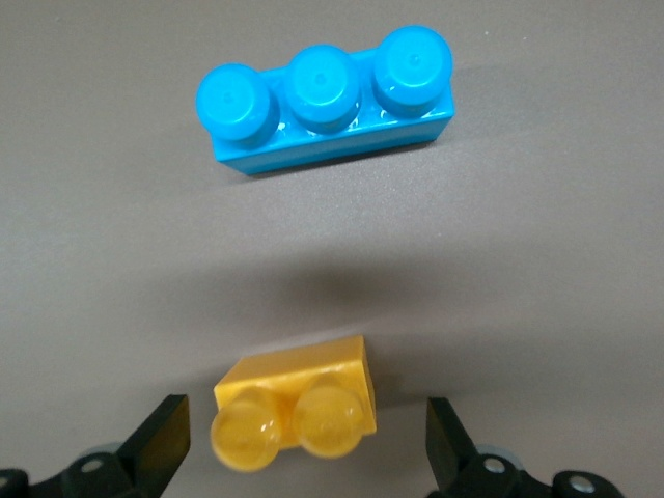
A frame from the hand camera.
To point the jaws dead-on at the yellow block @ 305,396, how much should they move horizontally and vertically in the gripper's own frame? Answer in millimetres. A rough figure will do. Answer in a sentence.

The offset is 0 mm to the left and 12 mm up.

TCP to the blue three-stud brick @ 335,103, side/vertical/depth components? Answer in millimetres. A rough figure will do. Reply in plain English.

Should be 10 mm to the right, 116 mm up and 17 mm back.

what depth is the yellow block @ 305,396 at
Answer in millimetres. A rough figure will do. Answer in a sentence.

I'd say 146 mm.

